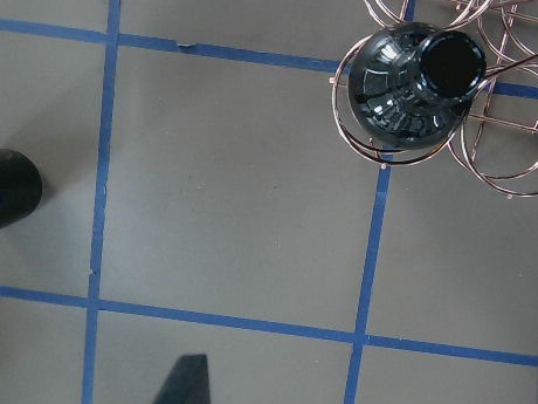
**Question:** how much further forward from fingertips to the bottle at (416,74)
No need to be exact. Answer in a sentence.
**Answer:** The forward distance from the fingertips along the gripper's axis to the bottle at (416,74) is 6 cm.

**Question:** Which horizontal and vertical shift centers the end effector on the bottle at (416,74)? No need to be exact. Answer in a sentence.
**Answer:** For a straight-on approach to the bottle at (416,74), shift the end effector 2 cm right and 9 cm up.

